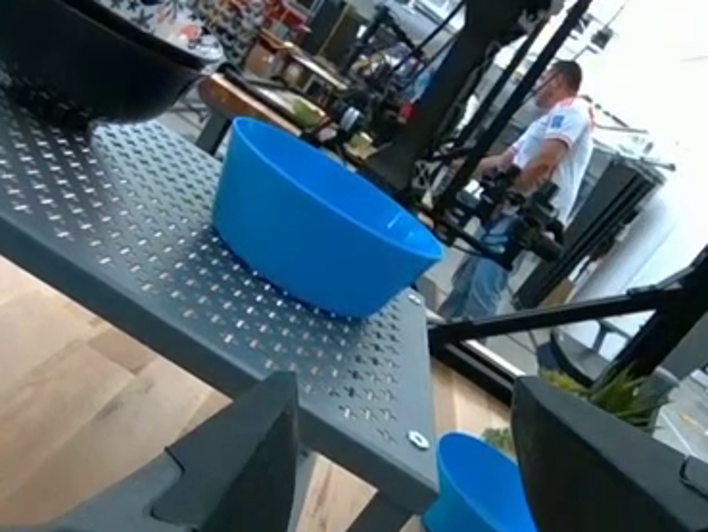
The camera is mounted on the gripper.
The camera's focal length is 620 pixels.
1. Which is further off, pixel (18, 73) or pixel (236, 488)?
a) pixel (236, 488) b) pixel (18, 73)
b
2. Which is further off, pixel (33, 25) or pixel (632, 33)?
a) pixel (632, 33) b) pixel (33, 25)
a
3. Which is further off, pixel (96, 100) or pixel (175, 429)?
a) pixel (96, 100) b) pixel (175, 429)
b
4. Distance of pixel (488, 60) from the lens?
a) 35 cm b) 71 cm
b
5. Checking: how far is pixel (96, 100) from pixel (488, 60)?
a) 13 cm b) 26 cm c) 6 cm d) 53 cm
d
